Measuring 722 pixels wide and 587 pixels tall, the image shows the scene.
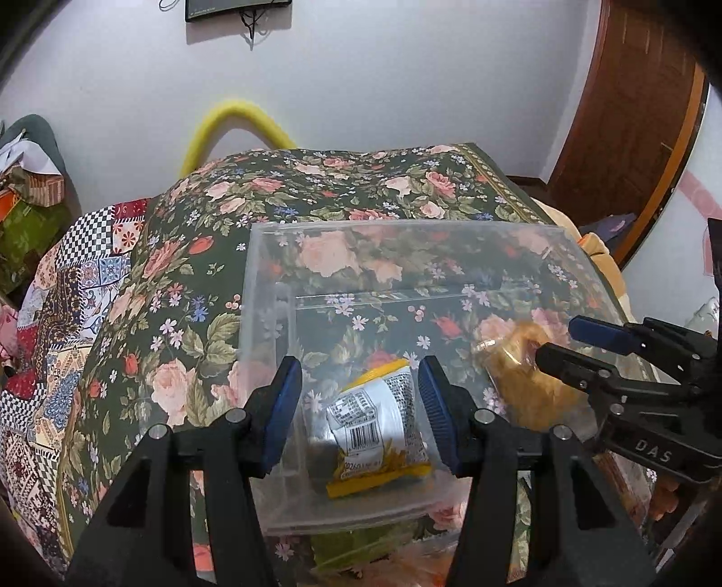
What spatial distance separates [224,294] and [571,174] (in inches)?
87.55

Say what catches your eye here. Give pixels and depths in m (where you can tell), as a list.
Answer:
- orange snack packet (528,379): 0.156 m
- wooden door (632,113)
- yellow foam tube (235,113): 0.885 m
- clear plastic bin (406,225)
- floral bedspread (315,180): 0.411 m

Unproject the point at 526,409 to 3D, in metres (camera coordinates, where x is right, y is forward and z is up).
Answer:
(0.115, 0.156, -0.082)

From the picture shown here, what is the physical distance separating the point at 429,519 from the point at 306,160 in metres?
0.555

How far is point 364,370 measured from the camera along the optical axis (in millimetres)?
184

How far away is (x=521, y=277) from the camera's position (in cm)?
25.5

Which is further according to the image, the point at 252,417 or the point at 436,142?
the point at 436,142

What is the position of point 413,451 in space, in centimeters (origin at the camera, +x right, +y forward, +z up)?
(3.0, 14.1, -9.3)

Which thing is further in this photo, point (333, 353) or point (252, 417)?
point (333, 353)

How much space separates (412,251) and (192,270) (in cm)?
19.6

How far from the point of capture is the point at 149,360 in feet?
0.540

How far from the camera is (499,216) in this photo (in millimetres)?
346

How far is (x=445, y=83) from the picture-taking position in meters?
1.043

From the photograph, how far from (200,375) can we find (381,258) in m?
0.155

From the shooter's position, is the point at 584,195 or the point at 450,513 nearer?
the point at 450,513

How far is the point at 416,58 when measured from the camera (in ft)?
2.984

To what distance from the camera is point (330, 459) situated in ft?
0.473

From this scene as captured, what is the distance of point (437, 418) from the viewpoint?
80mm
